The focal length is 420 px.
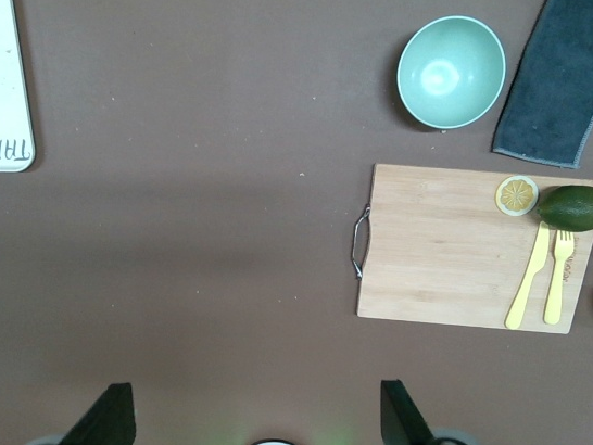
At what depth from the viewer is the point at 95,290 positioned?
671mm

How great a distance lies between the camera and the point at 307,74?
590 mm

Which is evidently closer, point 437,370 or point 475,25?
point 475,25

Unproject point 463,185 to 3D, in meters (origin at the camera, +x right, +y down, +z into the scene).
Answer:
(0.238, -0.053, 0.607)

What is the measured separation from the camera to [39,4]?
1.900 ft

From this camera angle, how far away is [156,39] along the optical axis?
0.58 meters

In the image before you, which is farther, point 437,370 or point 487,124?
point 437,370

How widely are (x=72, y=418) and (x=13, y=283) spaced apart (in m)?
0.27

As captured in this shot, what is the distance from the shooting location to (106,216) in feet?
2.11

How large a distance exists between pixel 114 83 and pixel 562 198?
635 mm

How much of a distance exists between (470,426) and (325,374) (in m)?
0.27

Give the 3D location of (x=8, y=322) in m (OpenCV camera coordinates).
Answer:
(-0.489, 0.170, 0.689)

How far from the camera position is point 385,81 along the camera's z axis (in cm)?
59.0

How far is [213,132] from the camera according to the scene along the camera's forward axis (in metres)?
0.61

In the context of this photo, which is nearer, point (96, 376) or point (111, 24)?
point (111, 24)

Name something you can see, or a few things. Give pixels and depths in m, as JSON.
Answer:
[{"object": "cutting board", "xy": [446, 243], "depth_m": 0.626}, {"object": "green bowl", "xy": [452, 73], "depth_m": 0.575}]

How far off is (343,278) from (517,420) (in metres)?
0.39

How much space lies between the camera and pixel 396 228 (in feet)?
2.05
